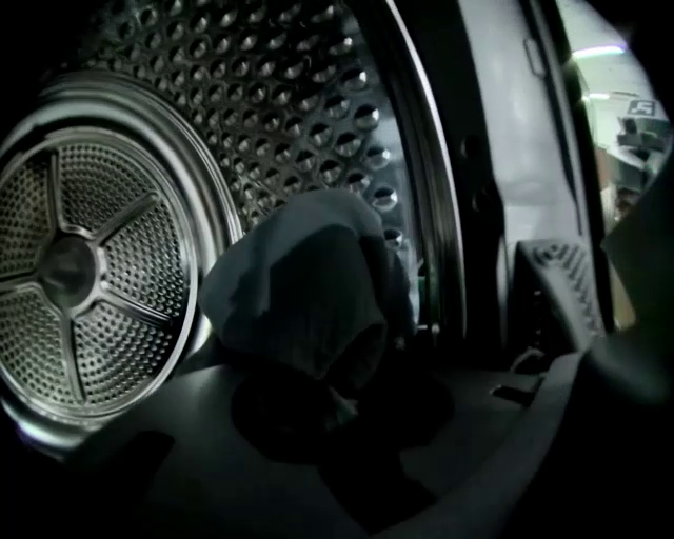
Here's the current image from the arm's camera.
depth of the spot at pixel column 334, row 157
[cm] The camera is 16.6 centimetres from the spot at pixel column 334, row 157.
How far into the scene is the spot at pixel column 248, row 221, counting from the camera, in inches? The camera is 10.3 inches from the spot at pixel column 248, row 221.
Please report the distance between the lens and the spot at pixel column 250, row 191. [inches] About 9.0 inches from the camera.
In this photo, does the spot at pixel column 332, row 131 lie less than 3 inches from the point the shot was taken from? No.
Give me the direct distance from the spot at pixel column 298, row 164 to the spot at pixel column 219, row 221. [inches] Roughly 7.2 inches.
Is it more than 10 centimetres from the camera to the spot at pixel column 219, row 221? Yes.
